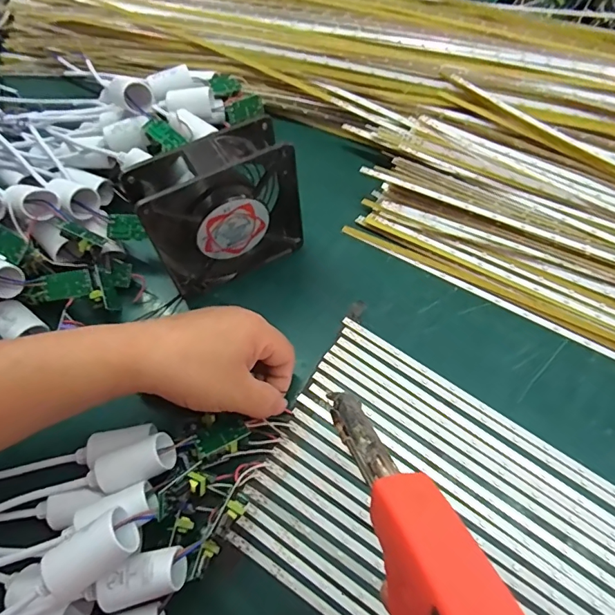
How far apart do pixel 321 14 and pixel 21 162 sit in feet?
1.21

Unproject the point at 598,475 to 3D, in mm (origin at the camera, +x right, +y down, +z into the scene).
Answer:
(203, 117, 319)

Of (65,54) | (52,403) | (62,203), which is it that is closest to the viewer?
(52,403)

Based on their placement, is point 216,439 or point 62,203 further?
point 62,203

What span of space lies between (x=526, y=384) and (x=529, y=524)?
101 millimetres

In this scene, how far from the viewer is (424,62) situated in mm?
479

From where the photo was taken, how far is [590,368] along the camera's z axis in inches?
14.14

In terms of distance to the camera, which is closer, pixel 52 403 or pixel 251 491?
pixel 52 403

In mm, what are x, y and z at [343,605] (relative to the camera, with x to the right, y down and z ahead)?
(23, 186, 288)

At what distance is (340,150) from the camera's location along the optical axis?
506 mm

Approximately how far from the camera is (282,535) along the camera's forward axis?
0.31m

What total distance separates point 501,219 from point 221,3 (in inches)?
17.34

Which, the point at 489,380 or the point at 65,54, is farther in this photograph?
the point at 65,54

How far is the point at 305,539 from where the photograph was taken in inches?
12.09

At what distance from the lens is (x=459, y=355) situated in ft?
1.21

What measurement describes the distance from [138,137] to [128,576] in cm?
35.1

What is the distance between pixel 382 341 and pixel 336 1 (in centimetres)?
45.2

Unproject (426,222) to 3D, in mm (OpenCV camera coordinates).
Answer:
(109, -77, 426)

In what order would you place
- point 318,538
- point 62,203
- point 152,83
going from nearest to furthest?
point 318,538
point 62,203
point 152,83

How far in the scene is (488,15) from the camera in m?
0.56

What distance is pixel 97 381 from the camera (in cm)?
27.2

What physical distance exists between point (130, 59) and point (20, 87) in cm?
15.3

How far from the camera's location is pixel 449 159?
1.355 ft
